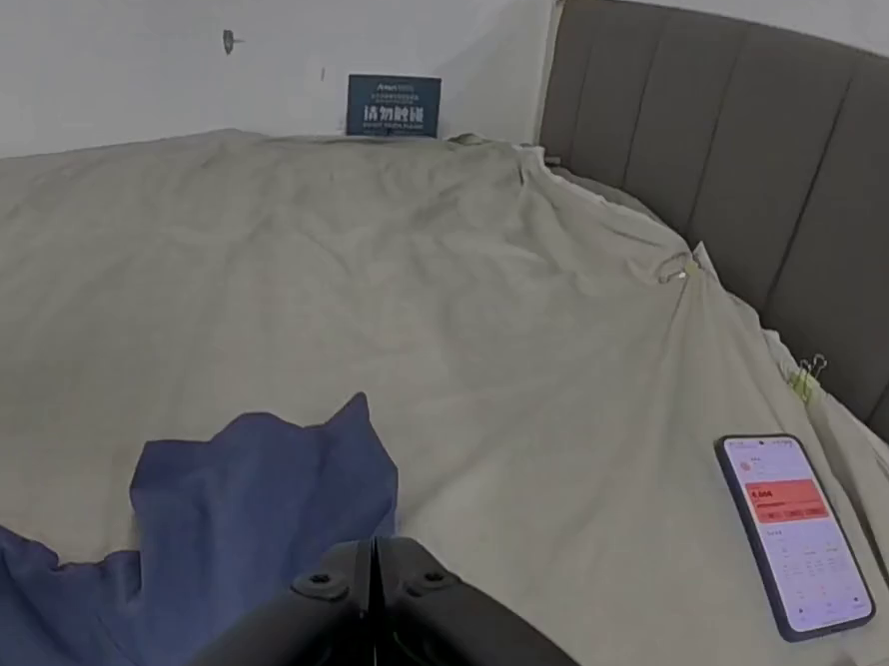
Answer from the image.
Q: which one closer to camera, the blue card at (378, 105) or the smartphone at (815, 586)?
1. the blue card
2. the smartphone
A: 2
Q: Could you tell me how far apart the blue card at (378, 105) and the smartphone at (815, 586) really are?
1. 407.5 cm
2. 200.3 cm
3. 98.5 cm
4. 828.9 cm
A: 3
